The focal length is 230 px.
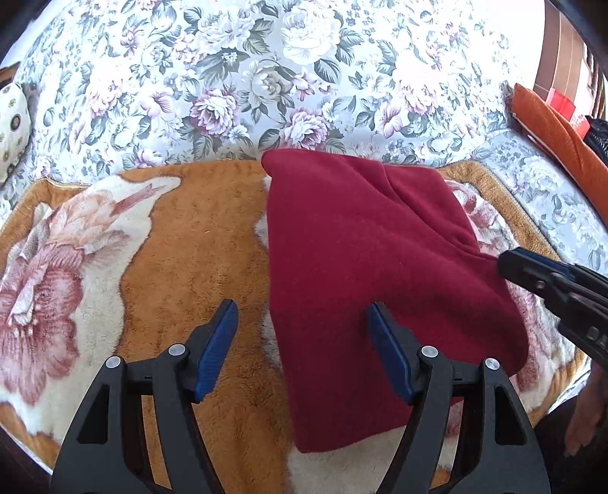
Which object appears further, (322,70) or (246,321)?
(322,70)

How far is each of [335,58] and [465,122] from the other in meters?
0.302

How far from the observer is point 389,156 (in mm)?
396

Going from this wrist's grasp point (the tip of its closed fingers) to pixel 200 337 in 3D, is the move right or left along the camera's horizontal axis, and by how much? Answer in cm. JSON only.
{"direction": "left", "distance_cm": 3.9}

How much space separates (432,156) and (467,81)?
22.5cm

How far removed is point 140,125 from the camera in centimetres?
29.3

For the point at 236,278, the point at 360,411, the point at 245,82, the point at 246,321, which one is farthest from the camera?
the point at 245,82

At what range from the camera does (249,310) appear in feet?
0.585

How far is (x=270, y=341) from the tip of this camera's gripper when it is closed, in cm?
5.2

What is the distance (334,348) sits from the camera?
0.115m

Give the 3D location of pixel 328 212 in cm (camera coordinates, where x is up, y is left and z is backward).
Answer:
(2.5, -2.0, -16.4)

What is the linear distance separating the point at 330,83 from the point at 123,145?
382 mm

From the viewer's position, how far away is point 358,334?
116mm

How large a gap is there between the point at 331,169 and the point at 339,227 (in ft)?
0.265

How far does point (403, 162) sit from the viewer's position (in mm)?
403

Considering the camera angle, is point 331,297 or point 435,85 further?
point 435,85

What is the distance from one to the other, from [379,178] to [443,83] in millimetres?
375

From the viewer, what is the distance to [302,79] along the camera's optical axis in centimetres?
31.1

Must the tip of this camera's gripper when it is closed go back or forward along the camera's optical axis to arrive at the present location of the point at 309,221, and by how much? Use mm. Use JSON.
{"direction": "forward", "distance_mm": 29}

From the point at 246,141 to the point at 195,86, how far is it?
0.136 m

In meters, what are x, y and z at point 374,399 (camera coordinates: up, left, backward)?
(-0.079, -0.038, -0.099)

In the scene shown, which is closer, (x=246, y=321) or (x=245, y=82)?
(x=246, y=321)

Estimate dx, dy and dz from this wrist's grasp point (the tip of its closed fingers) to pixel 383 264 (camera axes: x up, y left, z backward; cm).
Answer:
(2.5, -5.0, -0.5)

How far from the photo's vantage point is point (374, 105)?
0.343 metres

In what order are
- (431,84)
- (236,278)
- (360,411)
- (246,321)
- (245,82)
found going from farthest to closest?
(431,84) > (245,82) > (236,278) > (246,321) > (360,411)

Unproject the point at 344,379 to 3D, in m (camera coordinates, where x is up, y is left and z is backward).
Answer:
(-0.068, -0.022, -0.107)

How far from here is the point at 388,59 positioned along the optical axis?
309mm
